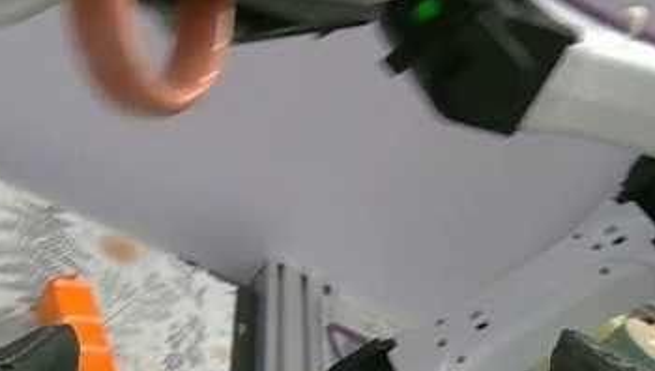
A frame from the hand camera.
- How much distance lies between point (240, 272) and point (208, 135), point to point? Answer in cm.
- About 16.6 centimetres apart.
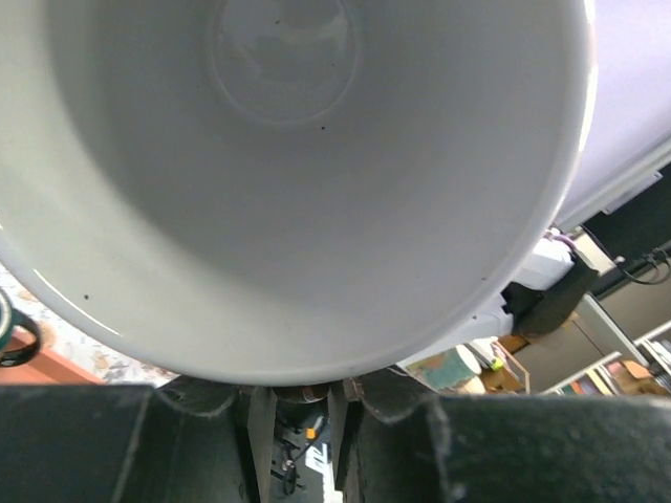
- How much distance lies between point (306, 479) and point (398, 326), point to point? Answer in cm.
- About 56.3 centimetres apart.
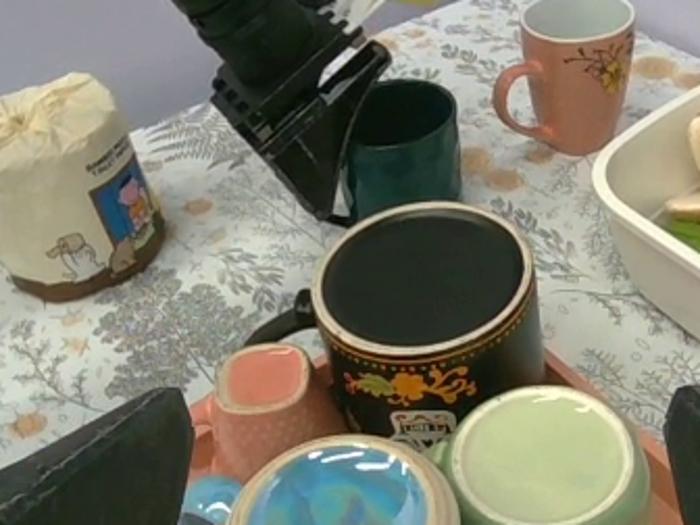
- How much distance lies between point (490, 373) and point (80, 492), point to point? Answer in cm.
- About 29.5 centimetres apart.
